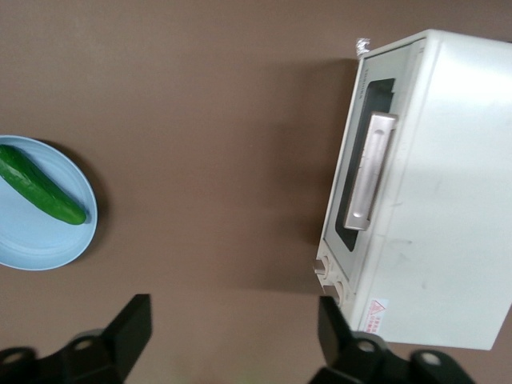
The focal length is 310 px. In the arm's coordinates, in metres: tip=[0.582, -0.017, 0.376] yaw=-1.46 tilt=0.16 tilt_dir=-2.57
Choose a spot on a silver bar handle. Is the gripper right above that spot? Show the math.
Silver bar handle: pixel (381, 127)
Where the gripper would land: (238, 164)
Offset right in the picture ~ 0.154 m
Offset up in the picture ~ 0.069 m
Picture right, in the arm's axes = (cos(yaw), sin(yaw)) = (cos(-1.46), sin(-1.46)) = (0.111, -0.994)
Picture up, in the arm's axes = (-sin(yaw), cos(yaw)) = (0.994, 0.111)
Move = offset right * picture right + offset up * picture up = 0.154 * (0.111, -0.994) + 0.069 * (0.994, 0.111) = (0.086, -0.145) m
Goal = tip + move = (0.582, -0.017) + (0.086, -0.145) = (0.668, -0.162) m
Distance to move = sqrt(0.086**2 + (-0.145)**2) = 0.169 m
Lined up (within 0.02 m)? 0.169 >= 0.02, so no
